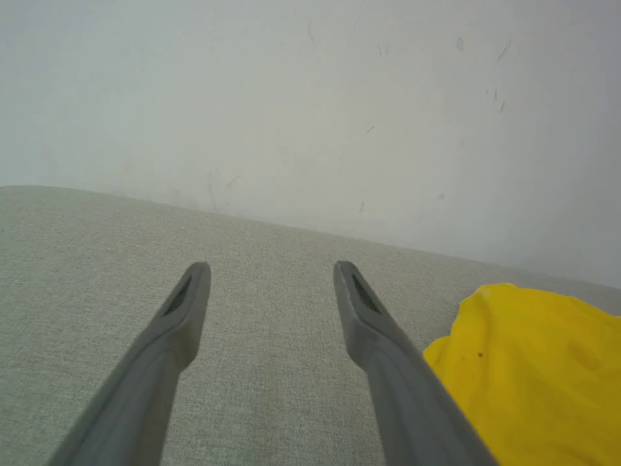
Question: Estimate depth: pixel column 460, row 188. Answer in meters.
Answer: Looks like 0.558 m.

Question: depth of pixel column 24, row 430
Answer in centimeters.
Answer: It's roughly 15.2 cm from the lens.

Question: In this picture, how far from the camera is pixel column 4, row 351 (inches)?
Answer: I'd say 7.2 in.

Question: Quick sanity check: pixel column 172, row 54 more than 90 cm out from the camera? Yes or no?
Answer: No

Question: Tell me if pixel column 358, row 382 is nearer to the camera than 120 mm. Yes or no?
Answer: No

